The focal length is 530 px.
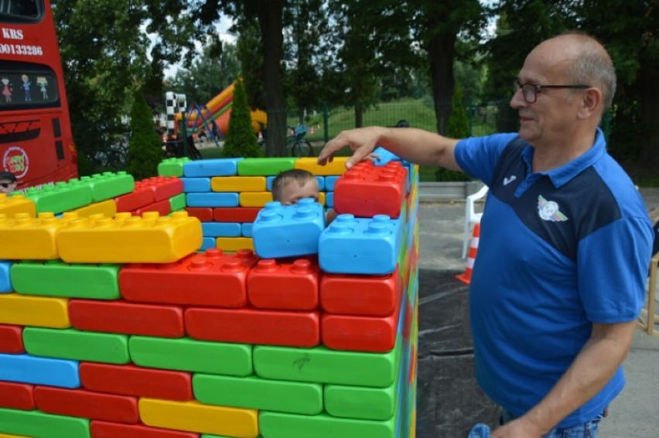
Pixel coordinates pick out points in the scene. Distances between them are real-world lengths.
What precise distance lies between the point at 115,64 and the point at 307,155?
273 inches

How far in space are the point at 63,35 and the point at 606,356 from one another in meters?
19.6

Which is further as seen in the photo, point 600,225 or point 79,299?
point 79,299

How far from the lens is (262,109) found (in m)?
26.9

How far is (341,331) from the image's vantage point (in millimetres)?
1462

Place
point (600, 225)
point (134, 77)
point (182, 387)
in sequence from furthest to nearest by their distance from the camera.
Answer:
point (134, 77) → point (182, 387) → point (600, 225)

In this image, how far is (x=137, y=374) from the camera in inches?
66.1

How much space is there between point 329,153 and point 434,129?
59.4 ft

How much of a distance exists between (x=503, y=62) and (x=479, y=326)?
14.8 meters

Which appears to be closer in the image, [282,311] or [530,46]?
[282,311]

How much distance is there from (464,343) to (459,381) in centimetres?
55

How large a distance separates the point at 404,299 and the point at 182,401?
0.89 metres

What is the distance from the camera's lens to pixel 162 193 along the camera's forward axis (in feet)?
14.6

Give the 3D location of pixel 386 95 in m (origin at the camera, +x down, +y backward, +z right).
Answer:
(-12.29, -52.72, 5.66)

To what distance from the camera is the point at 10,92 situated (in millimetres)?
6312

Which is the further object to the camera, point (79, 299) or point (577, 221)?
point (79, 299)

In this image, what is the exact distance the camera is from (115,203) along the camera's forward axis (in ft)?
12.0

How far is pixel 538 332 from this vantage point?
1525mm

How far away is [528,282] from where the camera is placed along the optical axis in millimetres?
1506

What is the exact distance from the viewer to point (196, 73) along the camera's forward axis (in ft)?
205

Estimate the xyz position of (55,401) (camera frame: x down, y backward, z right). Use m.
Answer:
(0.62, -1.81, -0.94)

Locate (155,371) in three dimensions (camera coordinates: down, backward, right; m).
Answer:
(0.48, -1.66, -0.55)

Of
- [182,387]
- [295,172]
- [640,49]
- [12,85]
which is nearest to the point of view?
[182,387]
